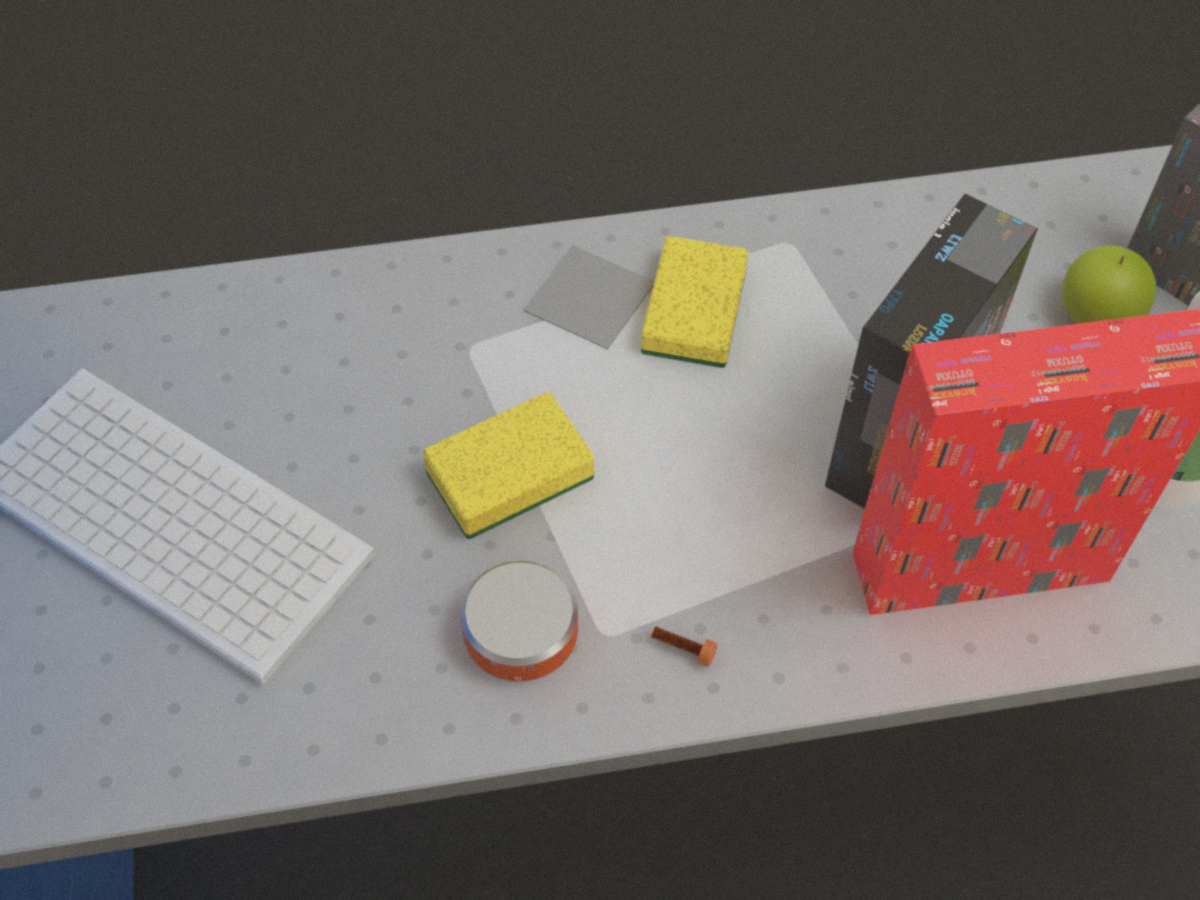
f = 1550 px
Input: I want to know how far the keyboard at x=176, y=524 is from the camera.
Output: From the viewpoint of this photo, the keyboard at x=176, y=524 is 46.3 inches away.
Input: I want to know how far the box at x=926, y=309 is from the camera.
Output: From the viewpoint of this photo, the box at x=926, y=309 is 41.6 inches away.
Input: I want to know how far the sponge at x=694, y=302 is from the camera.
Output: From the viewpoint of this photo, the sponge at x=694, y=302 is 50.5 inches away.
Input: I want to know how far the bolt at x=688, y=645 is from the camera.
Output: From the viewpoint of this photo, the bolt at x=688, y=645 is 44.5 inches away.
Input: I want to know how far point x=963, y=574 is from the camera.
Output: From the viewpoint of this photo, point x=963, y=574 is 44.2 inches away.
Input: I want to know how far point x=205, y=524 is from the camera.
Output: From the viewpoint of this photo, point x=205, y=524 is 46.4 inches away.
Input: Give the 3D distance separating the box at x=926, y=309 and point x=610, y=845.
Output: The distance from the box at x=926, y=309 to point x=610, y=845 is 33.3 inches.
